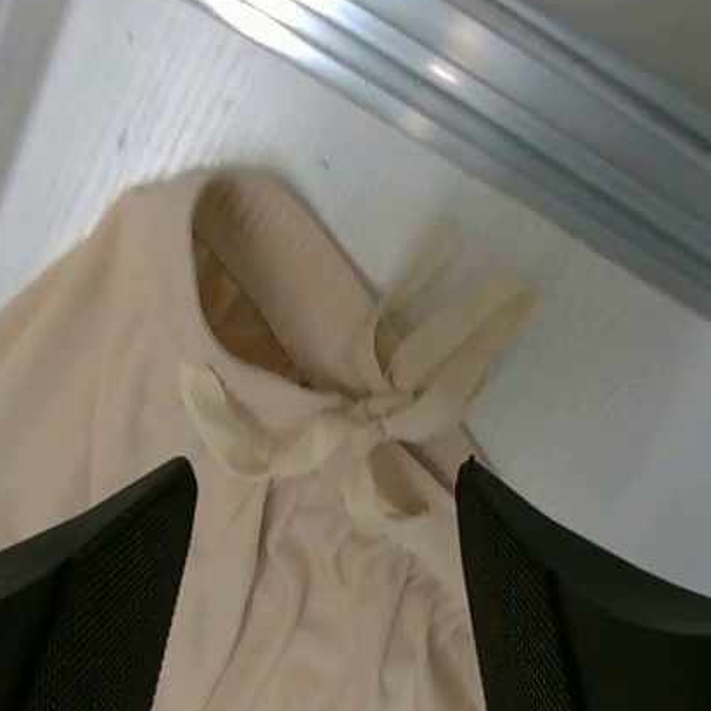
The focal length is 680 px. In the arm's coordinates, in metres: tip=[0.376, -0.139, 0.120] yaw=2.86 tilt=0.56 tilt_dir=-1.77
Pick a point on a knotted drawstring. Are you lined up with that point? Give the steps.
Knotted drawstring: pixel (426, 386)
Going straight down, the gripper lands at: (349, 356)
Offset right in the image: about 0.026 m
Offset up in the image: about -0.005 m
Image right, in the arm's axes = (cos(yaw), sin(yaw)) = (cos(2.86), sin(2.86)) = (-0.961, 0.278)
Image up, in the arm's axes = (-sin(yaw), cos(yaw)) = (-0.278, -0.961)
Move = offset right * image right + offset up * image up = 0.026 * (-0.961, 0.278) + (-0.005) * (-0.278, -0.961) = (-0.024, 0.012) m
Target = tip + move = (0.376, -0.139) + (-0.024, 0.012) = (0.352, -0.127) m
Distance to move = sqrt((-0.024)^2 + 0.012^2) = 0.027 m
Lined up (within 0.02 m)? 0.027 >= 0.02, so no
